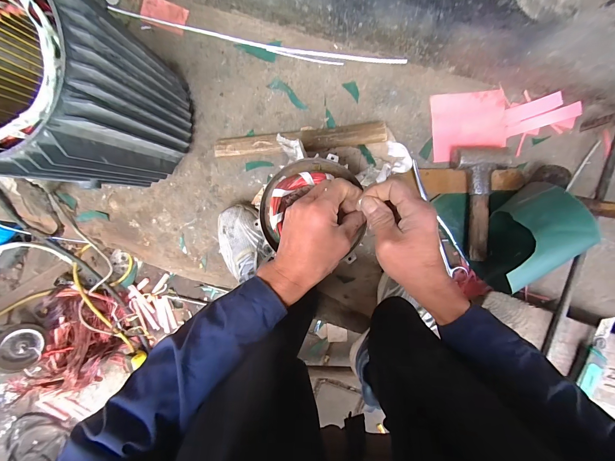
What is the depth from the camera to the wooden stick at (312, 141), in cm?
51.8
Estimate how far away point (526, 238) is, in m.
0.395
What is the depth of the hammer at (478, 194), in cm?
49.6
